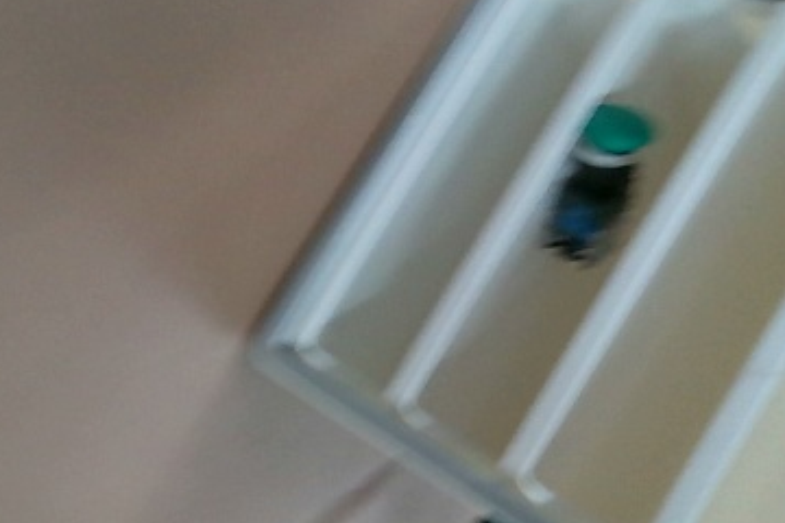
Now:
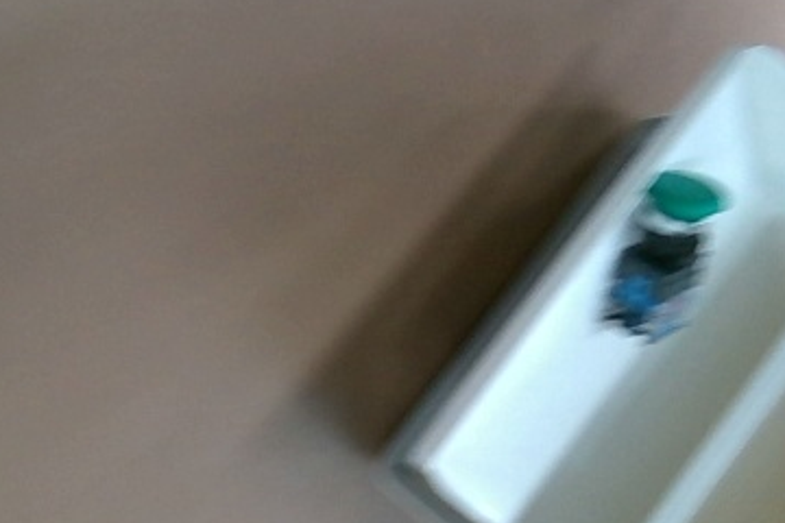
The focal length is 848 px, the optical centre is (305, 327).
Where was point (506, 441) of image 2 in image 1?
[398, 305]
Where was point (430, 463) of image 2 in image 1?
[304, 337]
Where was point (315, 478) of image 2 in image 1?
[182, 367]
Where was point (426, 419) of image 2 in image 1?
[304, 288]
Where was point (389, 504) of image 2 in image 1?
[276, 388]
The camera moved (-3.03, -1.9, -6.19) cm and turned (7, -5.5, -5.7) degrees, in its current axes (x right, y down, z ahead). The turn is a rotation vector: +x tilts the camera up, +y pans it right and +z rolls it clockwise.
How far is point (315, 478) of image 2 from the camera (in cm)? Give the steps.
Same point in image 1: (182, 367)
Lens distortion: small
Without the rotation = (182, 367) rotated by (-7, 5.5, 5.7) degrees = (255, 462)
Shift in x = 255 - 315 = -60 px
Pixels from centre = 255 - 305 = -50 px
Depth = (focal length * move right - pixels from centre * move ahead) / shift = (848 * (-3.03) - (-50) * (-6.19)) / (-60) = (-2569.44 - 309.5) / (-60) = -2878.94 / (-60) = 48.0 cm
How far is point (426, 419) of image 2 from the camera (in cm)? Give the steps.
Same point in image 1: (304, 288)
Lens distortion: small
Without the rotation = (304, 288) rotated by (-7, 5.5, 5.7) degrees = (384, 396)
Shift in x = 384 - 426 = -42 px
Pixels from centre = 384 - 305 = 79 px
Depth = (focal length * move right - pixels from centre * move ahead) / shift = (848 * (-3.03) - 79 * (-6.19)) / (-42) = (-2569.44 - (-489.01)) / (-42) = -2080.43 / (-42) = 49.5 cm
